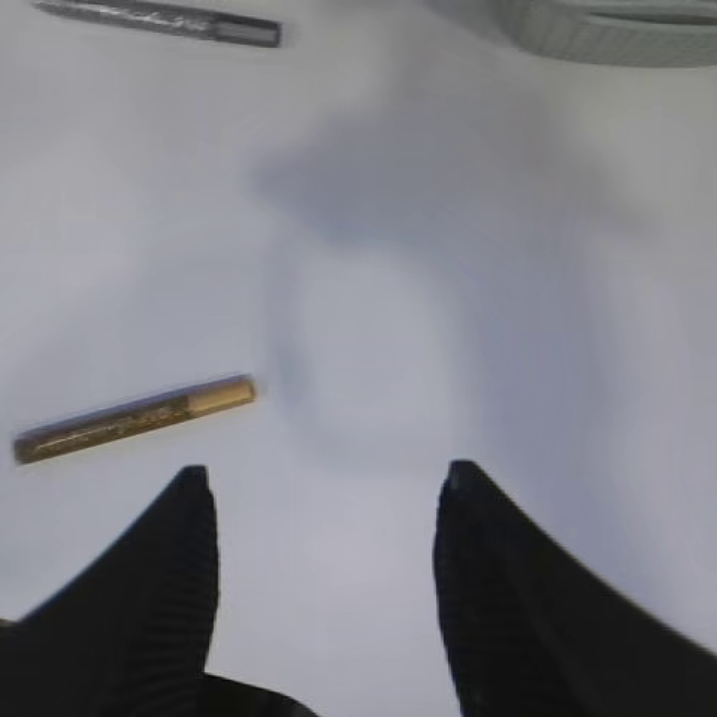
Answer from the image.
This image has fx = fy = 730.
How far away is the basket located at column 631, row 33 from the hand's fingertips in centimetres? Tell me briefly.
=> 26.1 centimetres.
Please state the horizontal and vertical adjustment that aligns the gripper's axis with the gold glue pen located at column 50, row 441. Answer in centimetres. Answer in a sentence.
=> It's 13.7 centimetres left and 13.7 centimetres down in the gripper's frame.
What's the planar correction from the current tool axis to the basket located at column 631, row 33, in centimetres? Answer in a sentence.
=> Aligning the claw with the basket located at column 631, row 33 in the tool frame takes 12.9 centimetres right and 5.8 centimetres up.
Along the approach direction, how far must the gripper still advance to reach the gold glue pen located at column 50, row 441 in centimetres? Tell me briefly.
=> 22.6 centimetres forward.
